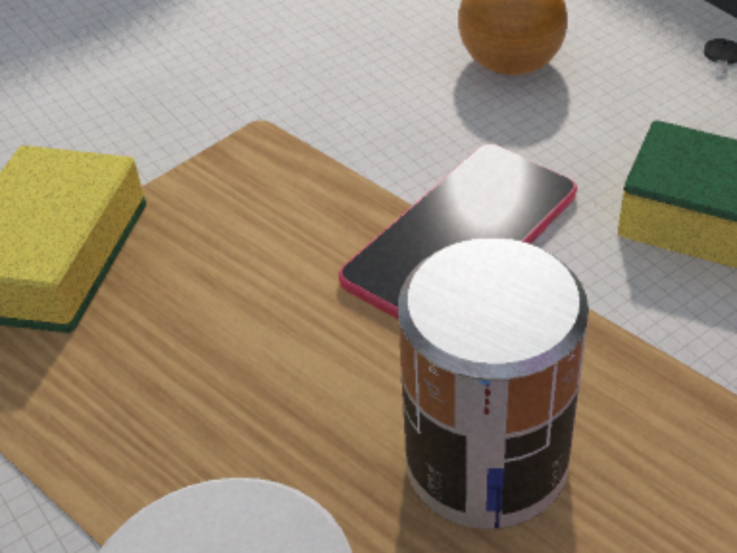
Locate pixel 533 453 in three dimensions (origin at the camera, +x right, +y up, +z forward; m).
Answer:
(0.066, -0.071, 0.412)

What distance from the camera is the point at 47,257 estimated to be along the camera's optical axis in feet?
1.763

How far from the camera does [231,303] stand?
55.7 cm

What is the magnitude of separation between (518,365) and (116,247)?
28.5cm

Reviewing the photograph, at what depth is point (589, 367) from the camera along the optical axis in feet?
1.673

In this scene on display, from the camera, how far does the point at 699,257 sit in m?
0.557

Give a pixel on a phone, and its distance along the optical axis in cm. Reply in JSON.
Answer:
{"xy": [455, 214], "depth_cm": 58.3}

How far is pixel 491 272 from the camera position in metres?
0.407

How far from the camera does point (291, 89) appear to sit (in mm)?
692

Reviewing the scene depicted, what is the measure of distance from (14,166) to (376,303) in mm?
210

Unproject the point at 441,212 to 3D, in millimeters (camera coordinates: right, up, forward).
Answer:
(42, 36, 585)

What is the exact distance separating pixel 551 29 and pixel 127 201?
0.915 feet

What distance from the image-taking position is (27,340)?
548mm

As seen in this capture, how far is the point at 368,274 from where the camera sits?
21.80 inches
